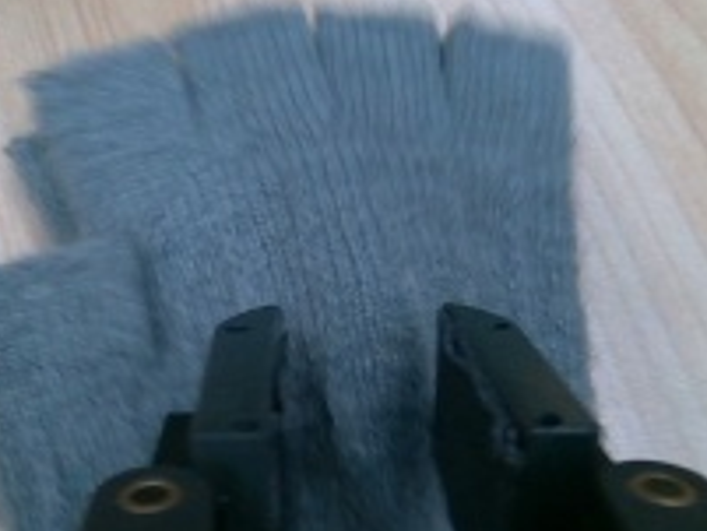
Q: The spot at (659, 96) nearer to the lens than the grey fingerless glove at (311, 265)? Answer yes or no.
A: No.
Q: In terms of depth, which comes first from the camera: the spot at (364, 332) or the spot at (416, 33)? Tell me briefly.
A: Looks like the spot at (364, 332).
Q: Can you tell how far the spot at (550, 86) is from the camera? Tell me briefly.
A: Approximately 138 millimeters.
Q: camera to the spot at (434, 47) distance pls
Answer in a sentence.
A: It's roughly 135 millimeters from the lens.
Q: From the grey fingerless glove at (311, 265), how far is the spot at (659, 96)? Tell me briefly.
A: 96 millimeters
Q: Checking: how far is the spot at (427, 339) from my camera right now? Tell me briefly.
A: Roughly 106 millimeters.
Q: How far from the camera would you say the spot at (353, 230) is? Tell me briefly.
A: 107 millimeters, roughly.
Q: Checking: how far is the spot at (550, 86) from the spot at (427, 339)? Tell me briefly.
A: roughly 57 millimeters
